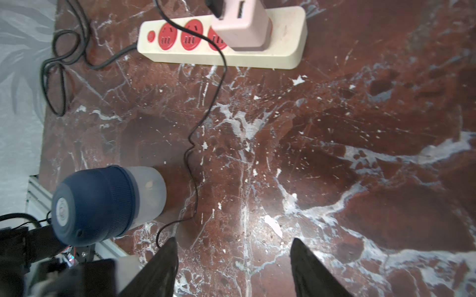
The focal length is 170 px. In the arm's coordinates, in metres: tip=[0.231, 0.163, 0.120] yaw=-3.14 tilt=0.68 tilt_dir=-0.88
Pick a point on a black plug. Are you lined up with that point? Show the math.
Black plug: at (217, 12)
Where the gripper would land if lowered vertically: (277, 200)
Error right in the picture ≈ -0.029 m
Error up in the picture ≈ 0.155 m
Picture right, in the arm's axes = (cos(yaw), sin(yaw)) = (cos(-3.14), sin(-3.14)) = (-1.000, -0.002)
Picture up, in the arm's axes = (-sin(yaw), cos(yaw)) = (0.002, -1.000)
Move = error right × picture right + error up × picture up = -0.029 × (-1.000, -0.002) + 0.155 × (0.002, -1.000) = (0.029, -0.155) m
Target = tip + move = (0.231, 0.163) + (0.029, -0.155) = (0.260, 0.008) m
Length of the move = √(0.029² + (-0.155)²) = 0.158 m
Lined up (within 0.02 m)? 0.158 ≥ 0.02, so no
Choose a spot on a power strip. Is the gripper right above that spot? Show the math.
Power strip: at (161, 43)
Where the gripper would land if lowered vertically: (277, 200)
Error right in the picture ≈ -0.159 m
Error up in the picture ≈ 0.200 m
Picture right, in the arm's axes = (cos(yaw), sin(yaw)) = (cos(-3.14), sin(-3.14)) = (-1.000, -0.002)
Picture up, in the arm's axes = (-sin(yaw), cos(yaw)) = (0.002, -1.000)
Move = error right × picture right + error up × picture up = -0.159 × (-1.000, -0.002) + 0.200 × (0.002, -1.000) = (0.159, -0.200) m
Target = tip + move = (0.231, 0.163) + (0.159, -0.200) = (0.390, -0.037) m
Length of the move = √(0.159² + (-0.200)²) = 0.256 m
Lined up (within 0.02 m)? 0.256 ≥ 0.02, so no
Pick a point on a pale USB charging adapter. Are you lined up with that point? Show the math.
Pale USB charging adapter: at (242, 25)
Where the gripper would land if lowered vertically: (277, 200)
Error right in the picture ≈ -0.011 m
Error up in the picture ≈ 0.146 m
Picture right, in the arm's axes = (cos(yaw), sin(yaw)) = (cos(-3.14), sin(-3.14)) = (-1.000, -0.002)
Picture up, in the arm's axes = (-sin(yaw), cos(yaw)) = (0.002, -1.000)
Move = error right × picture right + error up × picture up = -0.011 × (-1.000, -0.002) + 0.146 × (0.002, -1.000) = (0.011, -0.146) m
Target = tip + move = (0.231, 0.163) + (0.011, -0.146) = (0.242, 0.017) m
Length of the move = √(0.011² + (-0.146)²) = 0.146 m
Lined up (within 0.02 m)? 0.146 ≥ 0.02, so no
